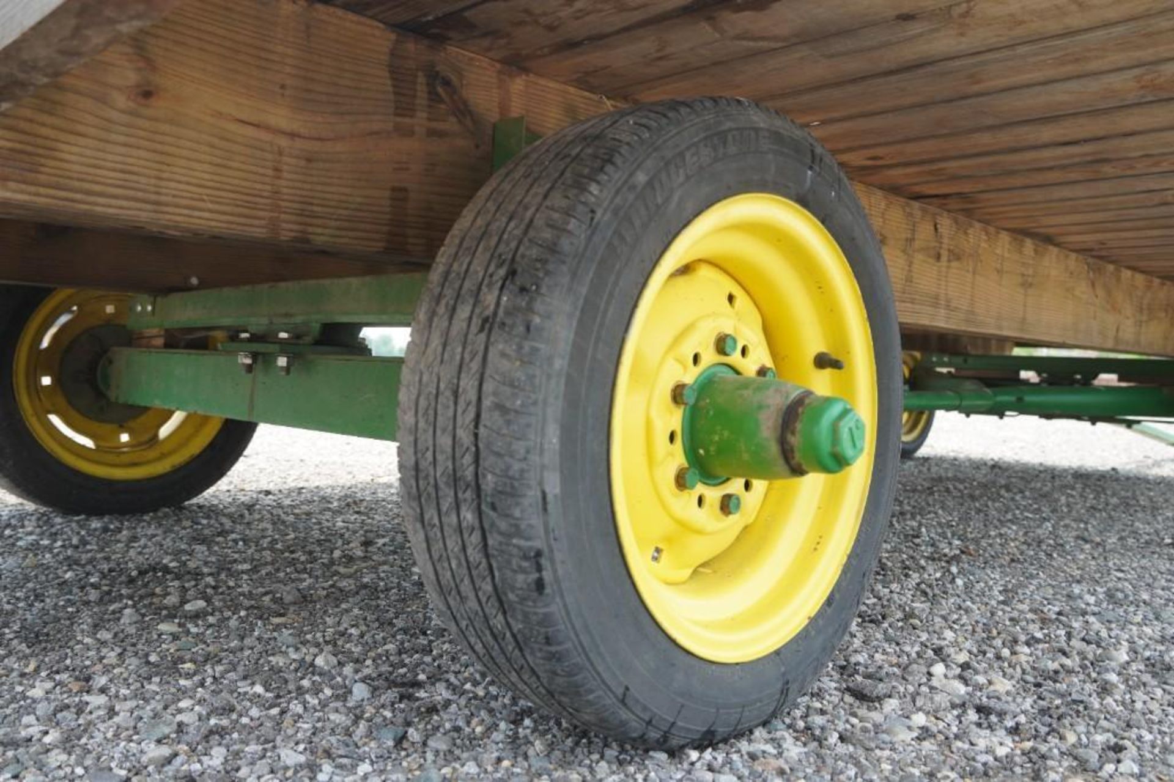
Q: What is the maximum extent of the tire sidewall at pixel (x=589, y=391)? [m] No need to be exact. Digits only.
A: 0.6
Q: Give me the range from the camera to the tire sidewall at pixel (x=589, y=391). [m] No need to be exact. Digits only.
A: 1.3
